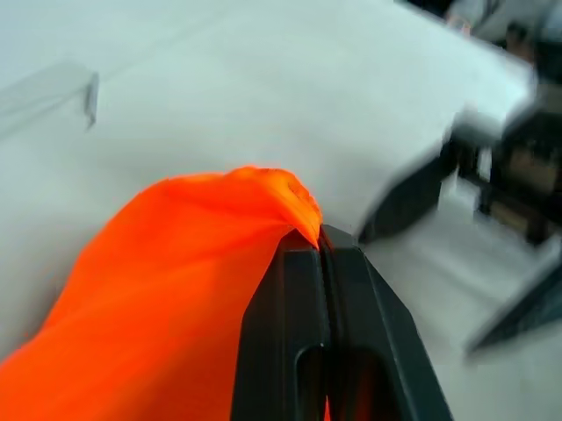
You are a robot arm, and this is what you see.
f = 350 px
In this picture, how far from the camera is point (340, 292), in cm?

About 6.5 centimetres.

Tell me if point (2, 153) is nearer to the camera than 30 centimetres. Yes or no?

Yes.

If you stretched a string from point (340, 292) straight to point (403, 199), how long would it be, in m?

About 0.122 metres.

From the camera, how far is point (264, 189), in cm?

About 9.4 centimetres.

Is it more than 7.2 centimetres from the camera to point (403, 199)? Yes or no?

Yes.

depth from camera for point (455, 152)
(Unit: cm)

About 17.3 centimetres.

